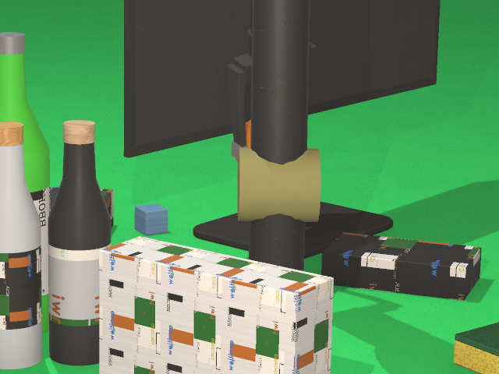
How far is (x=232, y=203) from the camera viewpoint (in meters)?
2.20

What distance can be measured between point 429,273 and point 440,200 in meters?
0.42

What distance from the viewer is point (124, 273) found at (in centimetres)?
141.4

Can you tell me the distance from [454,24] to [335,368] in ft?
7.45

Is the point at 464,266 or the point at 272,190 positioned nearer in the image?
the point at 272,190

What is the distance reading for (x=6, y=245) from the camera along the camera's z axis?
5.102 ft

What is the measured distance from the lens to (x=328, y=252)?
1.85 meters

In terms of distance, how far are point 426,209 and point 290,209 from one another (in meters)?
0.71

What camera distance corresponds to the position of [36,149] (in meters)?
1.64

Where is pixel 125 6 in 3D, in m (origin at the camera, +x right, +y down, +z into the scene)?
(-0.131, -0.192, 1.772)

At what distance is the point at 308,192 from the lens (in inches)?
59.23

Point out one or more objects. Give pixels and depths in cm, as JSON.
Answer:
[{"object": "cube", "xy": [150, 219], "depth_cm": 204.0}, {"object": "bottle", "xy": [76, 251], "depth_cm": 157.0}]

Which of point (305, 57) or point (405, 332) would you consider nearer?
point (305, 57)

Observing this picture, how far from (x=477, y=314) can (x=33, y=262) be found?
0.49 m

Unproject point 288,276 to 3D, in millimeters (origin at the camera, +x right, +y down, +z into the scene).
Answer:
(32, 73, 1363)

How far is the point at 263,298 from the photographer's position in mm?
1336

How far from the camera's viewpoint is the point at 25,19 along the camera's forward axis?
12.191 ft
